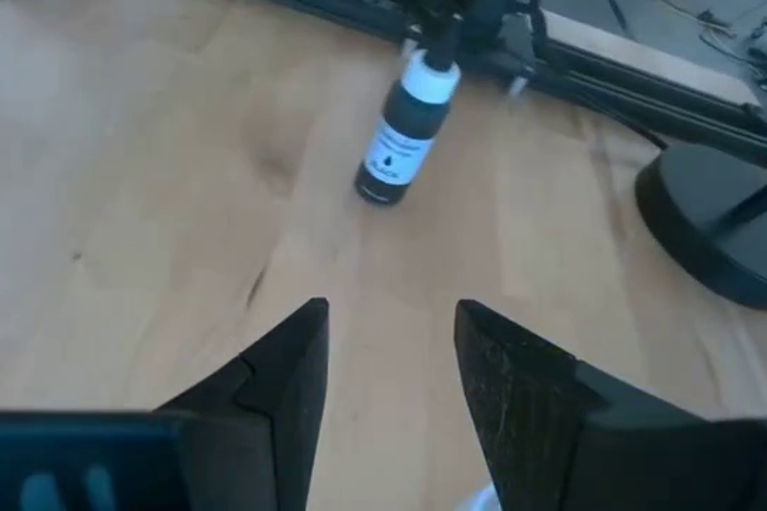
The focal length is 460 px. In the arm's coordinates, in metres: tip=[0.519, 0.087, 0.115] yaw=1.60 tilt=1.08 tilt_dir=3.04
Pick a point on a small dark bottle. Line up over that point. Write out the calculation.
Small dark bottle: pixel (415, 108)
Going straight down, the gripper lands at: (307, 471)
Gap right in the image: about 0.032 m
Gap up in the image: about 0.158 m
Image right, in the arm's axes = (cos(yaw), sin(yaw)) = (cos(1.60), sin(1.60)) = (-0.029, 1.000)
Image up, in the arm's axes = (-sin(yaw), cos(yaw)) = (-1.000, -0.029)
Move = gap right * image right + gap up * image up = 0.032 * (-0.029, 1.000) + 0.158 * (-1.000, -0.029) = (-0.159, 0.027) m
New position = tip + move = (0.519, 0.087) + (-0.159, 0.027) = (0.360, 0.114) m
Distance to move = sqrt((-0.159)^2 + 0.027^2) = 0.161 m
Lined up to begin with (within 0.02 m)? 0.161 >= 0.02, so no
